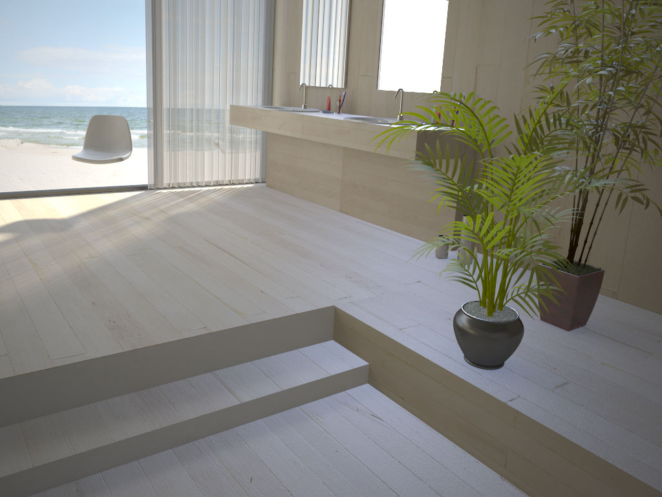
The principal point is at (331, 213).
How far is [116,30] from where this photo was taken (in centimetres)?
1387

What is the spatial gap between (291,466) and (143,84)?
45.6 ft

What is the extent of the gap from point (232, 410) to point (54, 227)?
2240mm

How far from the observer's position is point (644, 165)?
279cm

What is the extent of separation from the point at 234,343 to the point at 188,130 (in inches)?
123

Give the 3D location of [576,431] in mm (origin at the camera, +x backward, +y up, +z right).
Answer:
(-1764, -671, 756)

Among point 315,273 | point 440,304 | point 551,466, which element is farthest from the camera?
point 315,273

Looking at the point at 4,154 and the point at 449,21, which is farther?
the point at 4,154

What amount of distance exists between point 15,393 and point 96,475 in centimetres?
39

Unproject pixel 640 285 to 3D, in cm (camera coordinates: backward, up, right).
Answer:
(-286, -35, 154)

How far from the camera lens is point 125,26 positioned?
13.9m

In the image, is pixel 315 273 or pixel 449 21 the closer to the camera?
pixel 315 273

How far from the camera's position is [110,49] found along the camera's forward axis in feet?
45.7

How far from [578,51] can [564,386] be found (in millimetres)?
1275

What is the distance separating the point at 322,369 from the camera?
2417mm

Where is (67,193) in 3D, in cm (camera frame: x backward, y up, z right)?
(-469, 17, -216)

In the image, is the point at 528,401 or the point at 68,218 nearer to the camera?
the point at 528,401

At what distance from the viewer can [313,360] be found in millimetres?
2491

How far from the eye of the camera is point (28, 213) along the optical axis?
4.02m

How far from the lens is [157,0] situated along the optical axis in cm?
470

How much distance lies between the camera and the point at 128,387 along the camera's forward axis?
2.14 metres

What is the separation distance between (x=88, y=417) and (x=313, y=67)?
362 centimetres

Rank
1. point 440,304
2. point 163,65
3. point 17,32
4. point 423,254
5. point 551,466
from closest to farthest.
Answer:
point 551,466
point 440,304
point 423,254
point 163,65
point 17,32
